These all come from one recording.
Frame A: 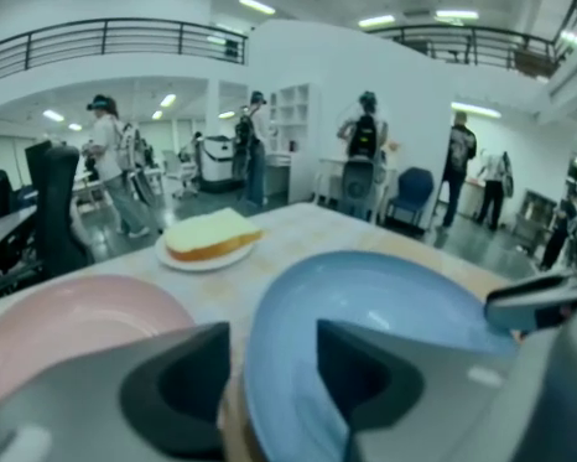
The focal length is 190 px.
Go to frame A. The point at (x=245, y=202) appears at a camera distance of two hundred eighty-nine centimetres.
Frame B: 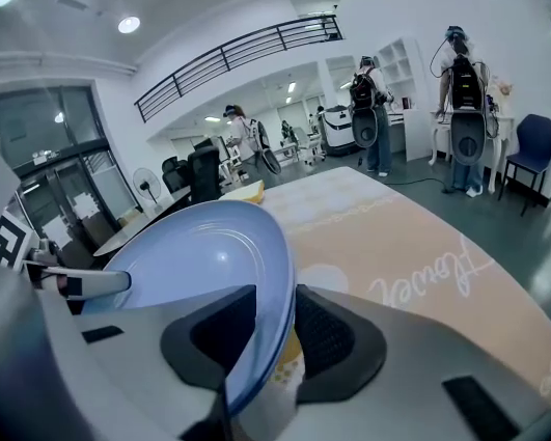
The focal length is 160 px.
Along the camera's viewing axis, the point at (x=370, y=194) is twenty-seven centimetres out.
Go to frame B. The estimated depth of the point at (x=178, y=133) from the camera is four hundred sixty-six centimetres.
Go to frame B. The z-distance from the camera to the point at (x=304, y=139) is three hundred seven centimetres.
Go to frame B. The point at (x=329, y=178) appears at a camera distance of thirty-eight centimetres.
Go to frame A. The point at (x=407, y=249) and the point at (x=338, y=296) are twenty-three centimetres apart.
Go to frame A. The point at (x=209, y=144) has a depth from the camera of two hundred ninety-five centimetres.
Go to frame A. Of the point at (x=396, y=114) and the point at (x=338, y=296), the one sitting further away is the point at (x=396, y=114).
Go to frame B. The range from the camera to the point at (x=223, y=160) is two hundred sixty-one centimetres.
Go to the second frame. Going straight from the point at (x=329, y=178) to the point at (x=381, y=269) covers twenty-eight centimetres.
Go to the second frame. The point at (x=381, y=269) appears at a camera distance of fifteen centimetres.
